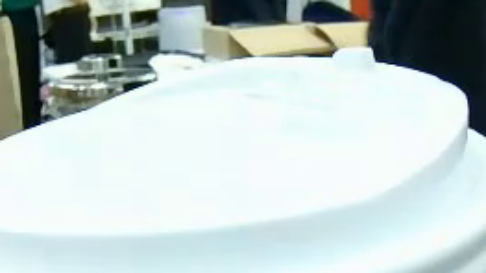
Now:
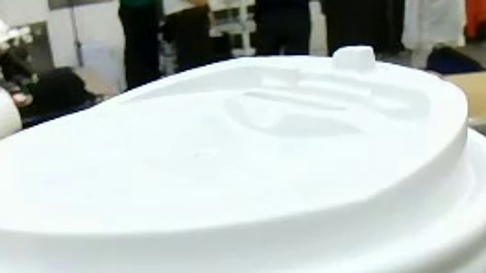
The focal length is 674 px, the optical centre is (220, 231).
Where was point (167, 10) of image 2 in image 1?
[46, 9]
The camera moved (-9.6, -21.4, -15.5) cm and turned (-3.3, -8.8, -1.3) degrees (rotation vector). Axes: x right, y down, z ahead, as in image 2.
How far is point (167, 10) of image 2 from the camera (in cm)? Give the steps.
Same point in image 1: (46, 9)
Lens distortion: too large to triangulate
Depth by eye ≈ 424.6 cm
